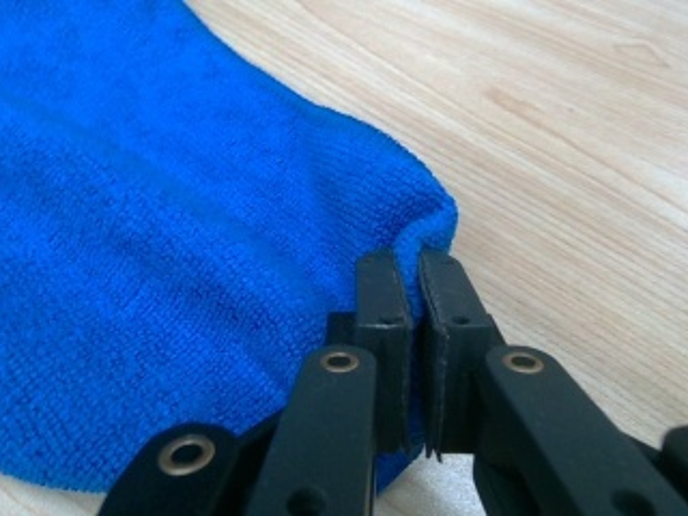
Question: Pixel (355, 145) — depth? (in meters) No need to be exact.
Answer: 0.12

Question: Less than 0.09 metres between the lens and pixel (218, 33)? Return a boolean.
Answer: False

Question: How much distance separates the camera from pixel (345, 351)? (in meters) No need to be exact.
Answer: 0.07

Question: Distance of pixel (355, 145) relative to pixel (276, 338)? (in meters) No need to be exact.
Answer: 0.06

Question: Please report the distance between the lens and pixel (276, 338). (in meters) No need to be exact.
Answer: 0.10

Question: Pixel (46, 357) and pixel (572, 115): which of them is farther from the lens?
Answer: pixel (572, 115)

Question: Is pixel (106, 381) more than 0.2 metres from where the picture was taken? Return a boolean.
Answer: False

